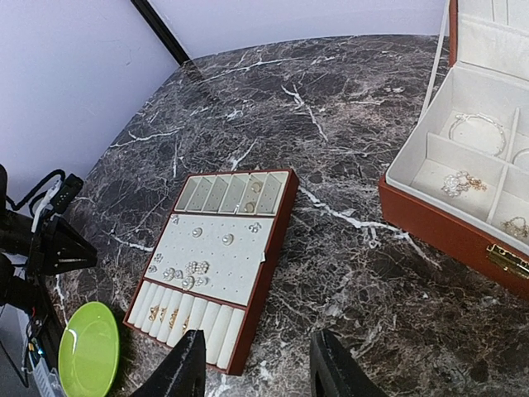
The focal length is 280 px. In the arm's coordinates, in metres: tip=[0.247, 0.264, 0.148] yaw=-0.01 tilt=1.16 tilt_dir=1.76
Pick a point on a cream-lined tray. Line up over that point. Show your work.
Cream-lined tray: at (204, 281)
Going straight down, the gripper lands at: (332, 364)
Offset right in the picture ≈ -0.111 m
Offset up in the picture ≈ 0.085 m
Picture right, in the arm's axes = (cos(yaw), sin(yaw)) = (cos(-0.01), sin(-0.01)) = (1.000, -0.010)
Picture up, in the arm's axes = (-sin(yaw), cos(yaw)) = (0.010, 1.000)
Move = offset right × picture right + offset up × picture up = -0.111 × (1.000, -0.010) + 0.085 × (0.010, 1.000) = (-0.110, 0.086) m
Target = tip + move = (0.247, 0.264) + (-0.110, 0.086) = (0.137, 0.350) m
Length of the move = √((-0.110)² + 0.086²) = 0.140 m
Lined up to begin with (within 0.02 m)? 0.140 ≥ 0.02, so no
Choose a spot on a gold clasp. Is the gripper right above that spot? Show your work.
Gold clasp: at (500, 256)
Going straight down, the gripper lands at: (332, 364)
Offset right in the picture ≈ 0.133 m
Offset up in the picture ≈ 0.035 m
Picture right, in the arm's axes = (cos(yaw), sin(yaw)) = (cos(-0.01), sin(-0.01)) = (1.000, -0.010)
Picture up, in the arm's axes = (-sin(yaw), cos(yaw)) = (0.010, 1.000)
Move = offset right × picture right + offset up × picture up = 0.133 × (1.000, -0.010) + 0.035 × (0.010, 1.000) = (0.133, 0.034) m
Target = tip + move = (0.247, 0.264) + (0.133, 0.034) = (0.380, 0.298) m
Length of the move = √(0.133² + 0.034²) = 0.137 m
Lined up (within 0.02 m)? 0.137 ≥ 0.02, so no
